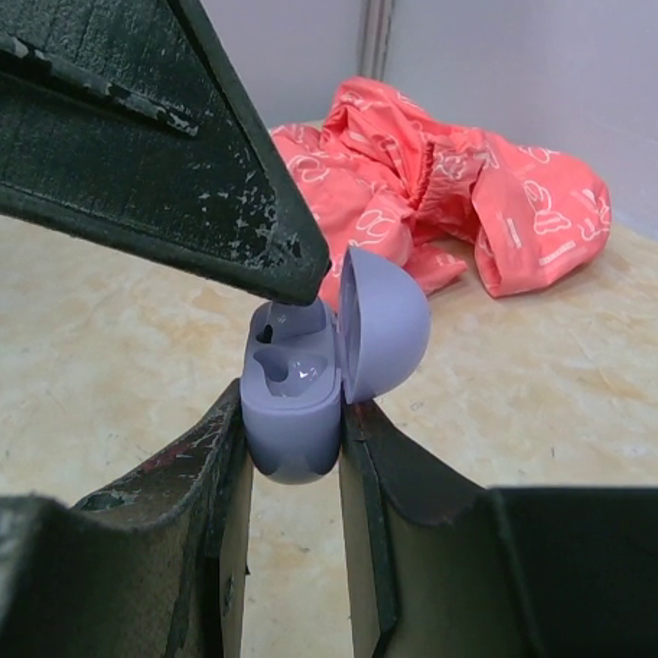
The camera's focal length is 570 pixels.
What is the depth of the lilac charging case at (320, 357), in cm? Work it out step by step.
True size ≈ 4.7 cm
Edges: (248, 442), (397, 267)
Apparent size = sqrt((397 - 248)^2 + (442 - 267)^2) = 230 px
Distance = focal length * true size / apparent size = 570 * 4.7 / 230 = 11.6 cm
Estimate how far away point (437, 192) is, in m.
0.487
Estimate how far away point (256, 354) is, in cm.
12.4
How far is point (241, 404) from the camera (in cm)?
12.0
